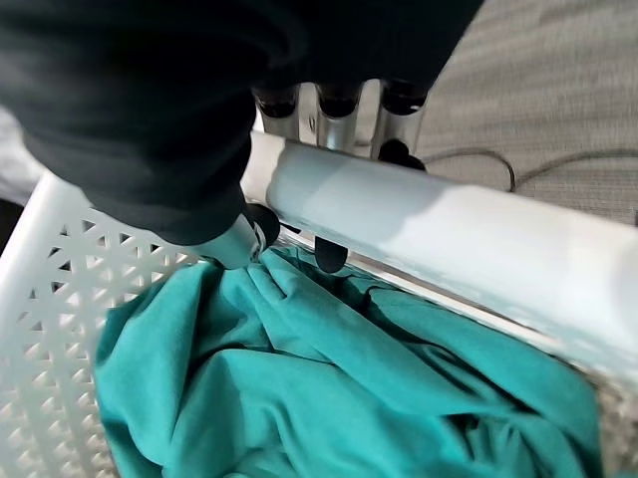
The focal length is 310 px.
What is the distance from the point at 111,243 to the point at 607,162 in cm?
72.2

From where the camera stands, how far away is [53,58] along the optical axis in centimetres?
4.2

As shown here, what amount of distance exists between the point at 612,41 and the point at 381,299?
779mm

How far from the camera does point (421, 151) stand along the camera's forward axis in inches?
31.23

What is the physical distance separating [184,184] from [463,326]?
0.14 metres

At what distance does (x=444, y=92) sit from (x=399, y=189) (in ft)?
2.86

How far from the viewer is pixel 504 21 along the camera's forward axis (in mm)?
732

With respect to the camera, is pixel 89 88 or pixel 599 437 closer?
pixel 89 88

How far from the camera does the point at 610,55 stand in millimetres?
559

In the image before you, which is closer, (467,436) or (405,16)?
(405,16)

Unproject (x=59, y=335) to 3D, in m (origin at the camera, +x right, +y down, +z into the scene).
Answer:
(-0.133, 0.044, 0.171)

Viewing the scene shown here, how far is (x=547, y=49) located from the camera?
25.45 inches

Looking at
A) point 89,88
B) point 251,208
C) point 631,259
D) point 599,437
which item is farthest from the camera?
point 599,437

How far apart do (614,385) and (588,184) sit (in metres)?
0.56

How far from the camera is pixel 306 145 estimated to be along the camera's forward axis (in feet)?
0.37

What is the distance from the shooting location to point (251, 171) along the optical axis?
11.4 cm

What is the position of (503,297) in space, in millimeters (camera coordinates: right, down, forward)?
(52, 11, 82)

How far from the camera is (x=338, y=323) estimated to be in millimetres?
161

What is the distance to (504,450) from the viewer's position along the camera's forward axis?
145 millimetres

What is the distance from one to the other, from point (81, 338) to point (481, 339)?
0.21m

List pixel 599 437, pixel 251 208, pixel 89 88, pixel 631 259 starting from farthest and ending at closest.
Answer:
pixel 599 437 > pixel 251 208 > pixel 631 259 > pixel 89 88

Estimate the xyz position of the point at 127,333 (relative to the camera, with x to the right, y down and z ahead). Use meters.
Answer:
(-0.104, 0.046, 0.186)
